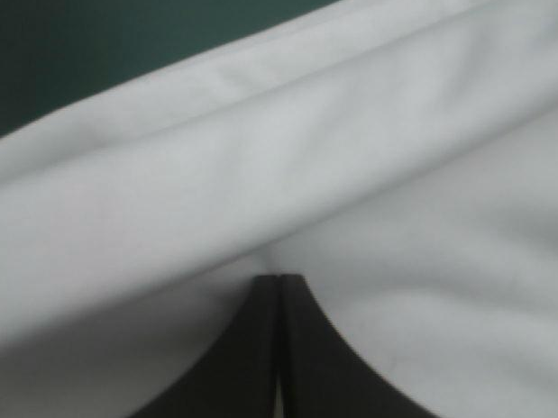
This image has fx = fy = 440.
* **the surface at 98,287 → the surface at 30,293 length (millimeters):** 14
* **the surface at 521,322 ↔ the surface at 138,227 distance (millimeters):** 118
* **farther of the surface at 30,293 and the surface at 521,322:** surface at 521,322
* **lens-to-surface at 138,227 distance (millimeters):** 108
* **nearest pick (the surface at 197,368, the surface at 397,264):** surface at 197,368
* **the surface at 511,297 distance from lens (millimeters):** 143
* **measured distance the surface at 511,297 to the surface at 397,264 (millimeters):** 39
